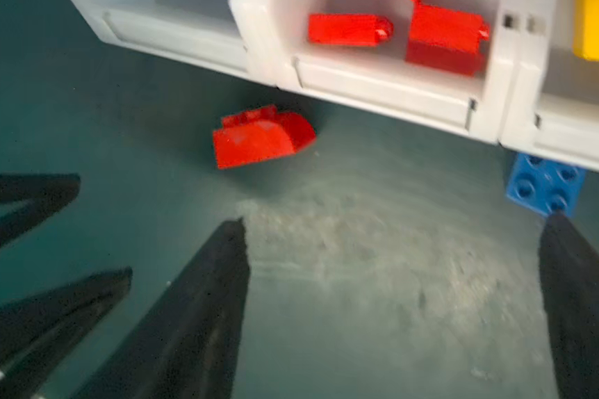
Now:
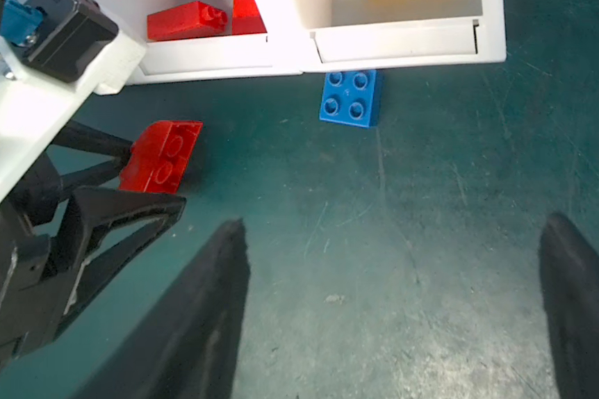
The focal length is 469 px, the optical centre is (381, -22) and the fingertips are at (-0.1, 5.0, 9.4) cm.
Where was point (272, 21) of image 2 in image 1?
[494, 94]
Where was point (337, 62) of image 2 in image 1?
[552, 150]
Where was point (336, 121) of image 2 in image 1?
[529, 206]
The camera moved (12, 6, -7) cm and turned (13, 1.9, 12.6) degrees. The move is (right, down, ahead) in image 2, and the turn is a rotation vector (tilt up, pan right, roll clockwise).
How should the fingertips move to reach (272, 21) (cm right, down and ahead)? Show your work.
In image 1: (494, 94)
Lens distortion: small
With the camera's turn undone = (494, 94) rotated by (-13, -1.9, -12.6) degrees = (522, 184)
Disparity in x = 522 − 272 = 250 px
Pixels from centre = 522 − 381 = 141 px
Depth = (focal length × move right − pixels from centre × move ahead) / disparity = (469 × 12 − 141 × (-7)) / 250 = (5628 − (-987)) / 250 = 6615 / 250 = 26.5 cm
Right of the camera ≈ -6.2 cm
Down from the camera ≈ 2.2 cm
From the fingertips = (right, down, depth) − fingertips = (-6.2, 2.2, 26.5) − (-0.1, 5.0, 9.4) = (-6.1, -2.8, 17.1) cm
If I closed now, would that point be between the fingertips? no
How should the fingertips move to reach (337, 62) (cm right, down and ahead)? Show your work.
In image 1: (552, 150)
Lens distortion: small
With the camera's turn undone = (552, 150) rotated by (-13, -1.9, -12.6) degrees = (601, 233)
Disparity in x = 601 − 337 = 264 px
Pixels from centre = 601 − 381 = 220 px
Depth = (focal length × move right − pixels from centre × move ahead) / disparity = (469 × 12 − 220 × (-7)) / 264 = (5628 − (-1540)) / 264 = 7168 / 264 = 27.2 cm
Right of the camera ≈ -2.6 cm
Down from the camera ≈ 4.5 cm
From the fingertips = (right, down, depth) − fingertips = (-2.6, 4.5, 27.2) − (-0.1, 5.0, 9.4) = (-2.5, -0.5, 17.8) cm
If I closed now, would that point be between the fingertips? no
